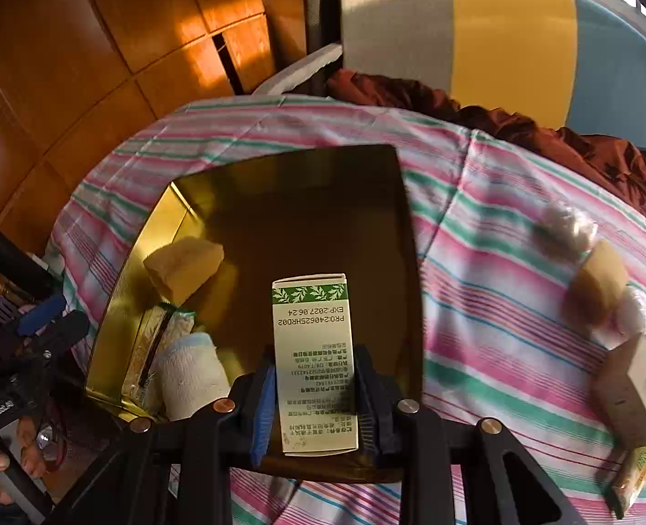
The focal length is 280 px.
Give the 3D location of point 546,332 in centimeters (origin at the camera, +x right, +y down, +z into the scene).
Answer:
(19.0, 5.6, 17.7)

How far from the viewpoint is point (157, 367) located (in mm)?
181

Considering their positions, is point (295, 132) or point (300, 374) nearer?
point (300, 374)

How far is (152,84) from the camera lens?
69.0 cm

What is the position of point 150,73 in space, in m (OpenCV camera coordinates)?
(-0.575, -0.656, 0.663)

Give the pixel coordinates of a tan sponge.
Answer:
(601, 278)

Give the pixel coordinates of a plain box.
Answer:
(637, 388)

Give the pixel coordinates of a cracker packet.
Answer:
(156, 347)

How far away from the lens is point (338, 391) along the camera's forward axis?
97 mm

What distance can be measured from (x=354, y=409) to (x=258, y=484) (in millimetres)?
135

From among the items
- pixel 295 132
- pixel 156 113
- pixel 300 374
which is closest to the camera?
pixel 300 374

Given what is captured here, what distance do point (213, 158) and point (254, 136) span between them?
76 millimetres

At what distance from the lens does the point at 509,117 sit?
0.306m

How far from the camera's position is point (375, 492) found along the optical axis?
144mm

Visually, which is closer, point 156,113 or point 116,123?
point 116,123

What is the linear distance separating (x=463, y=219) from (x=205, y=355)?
0.263 m

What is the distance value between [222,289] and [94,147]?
2.636 ft

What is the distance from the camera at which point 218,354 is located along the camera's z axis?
8.76 inches

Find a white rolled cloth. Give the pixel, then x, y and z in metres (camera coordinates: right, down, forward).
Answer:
(190, 379), at (-0.095, 0.083, 0.174)

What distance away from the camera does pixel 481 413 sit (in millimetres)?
156

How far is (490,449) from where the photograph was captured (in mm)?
52

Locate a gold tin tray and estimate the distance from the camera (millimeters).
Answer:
(146,251), 272 millimeters

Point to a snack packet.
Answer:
(633, 471)
